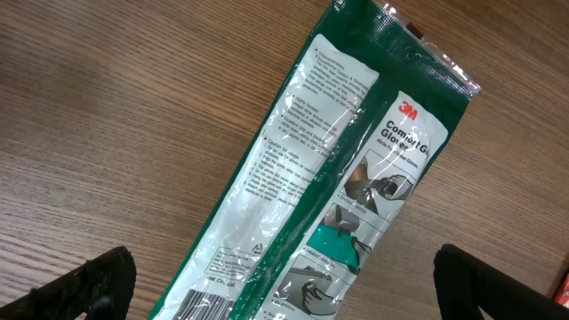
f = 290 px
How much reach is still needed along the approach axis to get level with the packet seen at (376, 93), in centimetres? The packet seen at (376, 93) is 13.1 centimetres ahead.
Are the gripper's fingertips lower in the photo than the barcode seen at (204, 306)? No.
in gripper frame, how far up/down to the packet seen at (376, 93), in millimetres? For the arm to point straight at the packet seen at (376, 93), its up/down shift in the tool frame is 26 millimetres up.
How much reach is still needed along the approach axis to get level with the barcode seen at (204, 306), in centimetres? The barcode seen at (204, 306) is 6.8 centimetres ahead.
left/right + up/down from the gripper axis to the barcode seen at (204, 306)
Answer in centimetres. Move the gripper 5.7 centimetres to the left and 11.2 centimetres down.
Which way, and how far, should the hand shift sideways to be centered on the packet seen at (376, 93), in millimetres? Best guess: 64 millimetres to the right.
